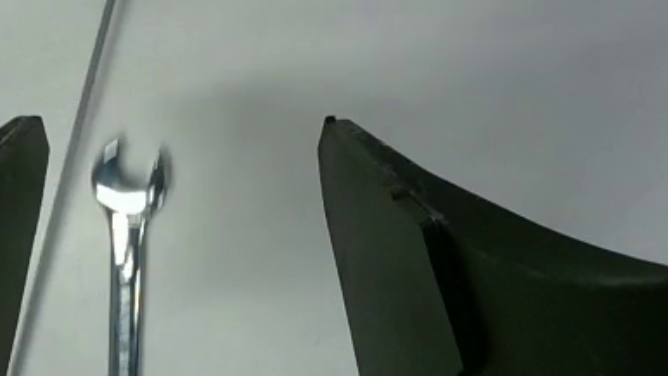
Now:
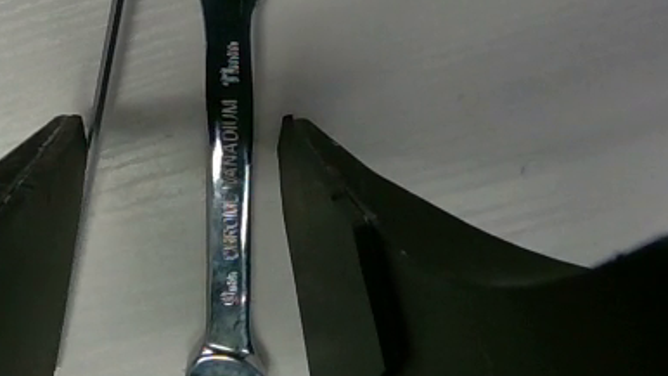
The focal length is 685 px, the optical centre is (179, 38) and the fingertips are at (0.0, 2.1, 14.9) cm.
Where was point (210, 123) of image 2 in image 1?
[112, 300]
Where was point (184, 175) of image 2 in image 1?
[94, 332]
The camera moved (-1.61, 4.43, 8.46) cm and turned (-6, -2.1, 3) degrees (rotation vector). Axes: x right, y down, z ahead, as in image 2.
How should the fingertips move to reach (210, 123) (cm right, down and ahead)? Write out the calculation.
Same point in image 1: (112, 300)
Lens distortion: small
Without the rotation = (112, 300) rotated by (6, 2.1, -3) degrees = (151, 222)
Disparity in y = 222 - 123 = 99 px
Pixels from centre = 222 - 38 = 184 px
Depth = (focal length * move down - pixels from centre * move ahead) / disparity = (685 * 4.43 - 184 * 8.46) / 99 = (3034.55 - 1556.64) / 99 = 1477.91 / 99 = 14.9 cm
Right of the camera = (x - centre x) * depth / focal length = (210 - 179) * 14.9 / 685 = 0.7 cm
Down from the camera = (y - centre y) * depth / focal length = (123 - 38) * 14.9 / 685 = 1.8 cm
Offset = (right, down, depth) - fingertips = (0.7, 1.8, 14.9) - (0.0, 2.1, 14.9) = (0.7, -0.3, 0.0) cm
Is that point where the fingertips would close? yes
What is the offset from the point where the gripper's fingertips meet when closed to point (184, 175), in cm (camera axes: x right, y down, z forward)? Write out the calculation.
Same point in image 1: (94, 332)
Lens distortion: small
Without the rotation = (94, 332) rotated by (6, 2.1, -3) degrees = (135, 253)
Disparity in y = 253 - 175 = 78 px
Pixels from centre = 253 - 38 = 215 px
Depth = (focal length * move down - pixels from centre * move ahead) / disparity = (685 * 4.43 - 215 * 8.46) / 78 = (3034.55 - 1818.9) / 78 = 1215.65 / 78 = 15.6 cm
Right of the camera = (x - centre x) * depth / focal length = (184 - 179) * 15.6 / 685 = 0.1 cm
Down from the camera = (y - centre y) * depth / focal length = (175 - 38) * 15.6 / 685 = 3.1 cm
Offset = (right, down, depth) - fingertips = (0.1, 3.1, 15.6) - (0.0, 2.1, 14.9) = (0.1, 1.0, 0.7) cm
Is that point where the fingertips would close? maybe
